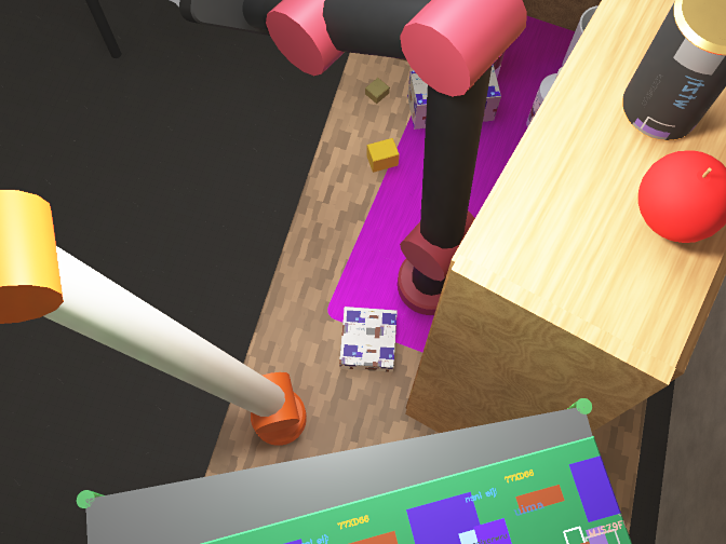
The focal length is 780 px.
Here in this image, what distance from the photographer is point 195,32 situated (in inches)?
86.83

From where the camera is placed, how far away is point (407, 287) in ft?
3.781

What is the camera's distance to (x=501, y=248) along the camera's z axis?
60.1cm

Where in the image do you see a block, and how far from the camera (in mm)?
[382, 154], 1232 mm

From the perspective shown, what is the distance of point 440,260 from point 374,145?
0.325 m

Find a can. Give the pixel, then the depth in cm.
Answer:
(690, 64), 54.7 cm

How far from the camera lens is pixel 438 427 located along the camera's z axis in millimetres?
1084

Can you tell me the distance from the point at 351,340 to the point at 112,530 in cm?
64.7

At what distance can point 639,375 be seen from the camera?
575 millimetres

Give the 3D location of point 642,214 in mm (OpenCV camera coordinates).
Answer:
(215, -45, 589)

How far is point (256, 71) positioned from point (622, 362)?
1.776 meters

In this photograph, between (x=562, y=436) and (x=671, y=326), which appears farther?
(x=671, y=326)

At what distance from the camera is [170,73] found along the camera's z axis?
2154 mm

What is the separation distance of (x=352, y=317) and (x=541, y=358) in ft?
1.700

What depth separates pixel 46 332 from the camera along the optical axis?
6.167ft

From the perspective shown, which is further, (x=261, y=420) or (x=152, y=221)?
(x=152, y=221)

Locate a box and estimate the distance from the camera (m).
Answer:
[368, 339], 1.131 m

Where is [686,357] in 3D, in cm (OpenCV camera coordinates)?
(24.9, 6.6, 58.7)

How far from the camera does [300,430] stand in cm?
108.3
